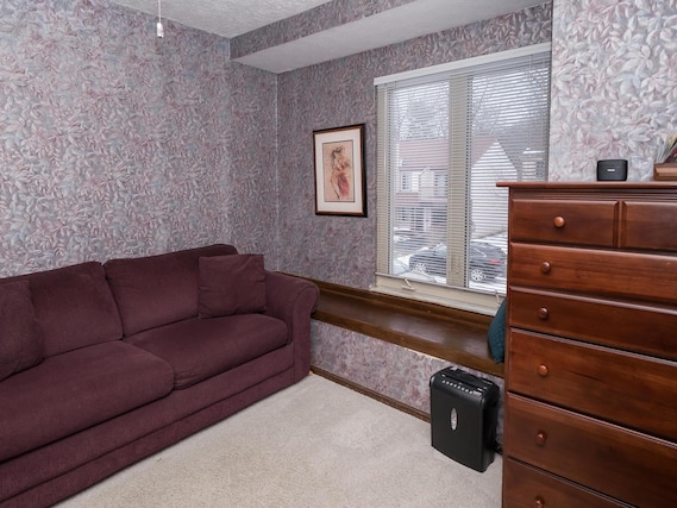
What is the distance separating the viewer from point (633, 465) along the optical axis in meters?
1.50

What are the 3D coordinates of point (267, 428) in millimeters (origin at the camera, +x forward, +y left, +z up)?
(2629, 420, -1029)

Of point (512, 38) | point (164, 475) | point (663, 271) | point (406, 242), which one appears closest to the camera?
point (663, 271)

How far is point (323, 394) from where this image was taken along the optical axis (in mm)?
3048

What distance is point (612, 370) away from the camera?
1.53 metres

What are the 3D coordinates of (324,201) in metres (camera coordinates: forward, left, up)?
(3.90, 0.12, 0.46)

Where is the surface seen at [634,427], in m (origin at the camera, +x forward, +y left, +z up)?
(1.50, -1.00, -0.59)

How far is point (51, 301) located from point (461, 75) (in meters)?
2.86

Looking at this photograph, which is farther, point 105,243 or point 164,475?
point 105,243

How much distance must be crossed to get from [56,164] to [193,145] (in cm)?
102

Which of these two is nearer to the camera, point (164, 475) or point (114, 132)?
point (164, 475)

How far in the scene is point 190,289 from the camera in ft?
10.3

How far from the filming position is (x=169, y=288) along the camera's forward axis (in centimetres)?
305

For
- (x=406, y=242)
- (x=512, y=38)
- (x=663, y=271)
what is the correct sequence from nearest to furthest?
(x=663, y=271) → (x=512, y=38) → (x=406, y=242)

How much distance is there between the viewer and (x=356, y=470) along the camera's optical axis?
225 centimetres

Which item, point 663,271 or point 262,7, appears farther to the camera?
point 262,7

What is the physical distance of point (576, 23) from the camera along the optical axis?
75.7 inches

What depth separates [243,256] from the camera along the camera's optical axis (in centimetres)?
327

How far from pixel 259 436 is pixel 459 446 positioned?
111 cm

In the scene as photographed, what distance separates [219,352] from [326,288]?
4.83ft

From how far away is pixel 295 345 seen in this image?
3108 mm

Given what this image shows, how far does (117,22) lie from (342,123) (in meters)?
1.75

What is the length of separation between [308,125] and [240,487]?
2904 millimetres
